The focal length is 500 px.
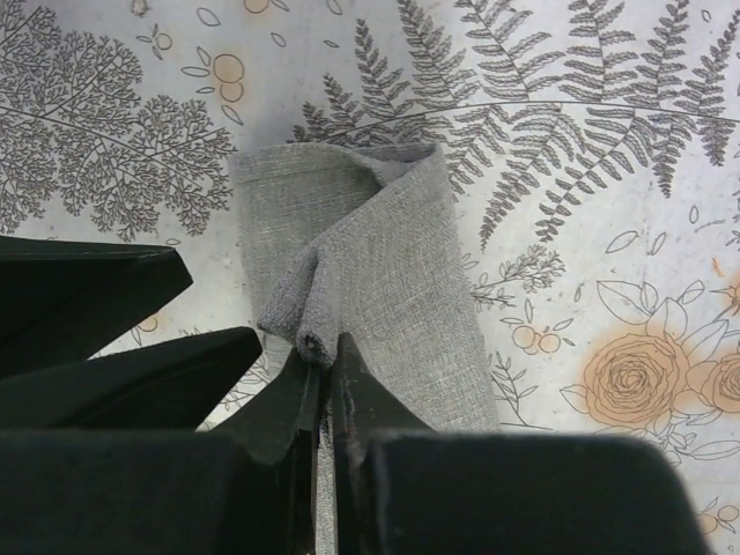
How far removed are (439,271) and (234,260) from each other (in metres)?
0.078

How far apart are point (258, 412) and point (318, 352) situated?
3.7cm

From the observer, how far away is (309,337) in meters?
0.125

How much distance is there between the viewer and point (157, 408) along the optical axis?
0.101m

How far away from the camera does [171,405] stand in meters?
0.105

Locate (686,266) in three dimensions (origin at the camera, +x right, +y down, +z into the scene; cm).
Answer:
(11.7, -0.4, 19.5)

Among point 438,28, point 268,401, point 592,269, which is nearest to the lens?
point 268,401

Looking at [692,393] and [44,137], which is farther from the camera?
[692,393]

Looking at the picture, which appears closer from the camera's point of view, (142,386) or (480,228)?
(142,386)

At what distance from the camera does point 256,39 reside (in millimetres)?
172

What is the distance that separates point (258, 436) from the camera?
74mm

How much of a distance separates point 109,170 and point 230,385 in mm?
109

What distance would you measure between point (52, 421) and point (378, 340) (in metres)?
0.109

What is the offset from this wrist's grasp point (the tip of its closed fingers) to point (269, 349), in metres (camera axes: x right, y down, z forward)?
(-0.028, 0.009, 0.052)

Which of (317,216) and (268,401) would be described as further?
(317,216)

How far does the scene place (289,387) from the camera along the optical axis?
9.8 cm

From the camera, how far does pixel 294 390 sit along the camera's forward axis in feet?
0.319

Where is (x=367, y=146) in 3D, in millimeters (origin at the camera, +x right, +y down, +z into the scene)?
(-1, -47, 182)

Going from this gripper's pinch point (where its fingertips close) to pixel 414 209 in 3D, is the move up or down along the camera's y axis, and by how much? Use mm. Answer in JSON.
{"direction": "up", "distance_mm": 42}

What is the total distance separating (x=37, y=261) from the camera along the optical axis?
10.5 centimetres

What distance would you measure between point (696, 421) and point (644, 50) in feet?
0.478

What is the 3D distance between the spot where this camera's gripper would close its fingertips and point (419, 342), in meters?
0.045

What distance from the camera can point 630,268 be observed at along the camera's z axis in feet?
0.640

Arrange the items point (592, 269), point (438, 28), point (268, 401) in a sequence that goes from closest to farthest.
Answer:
point (268, 401)
point (438, 28)
point (592, 269)

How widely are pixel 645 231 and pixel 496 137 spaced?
66mm

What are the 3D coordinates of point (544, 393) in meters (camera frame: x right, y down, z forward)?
(0.070, 0.047, 0.208)

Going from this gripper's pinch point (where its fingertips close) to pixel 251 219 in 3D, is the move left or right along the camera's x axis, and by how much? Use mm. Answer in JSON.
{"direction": "left", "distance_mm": 31}
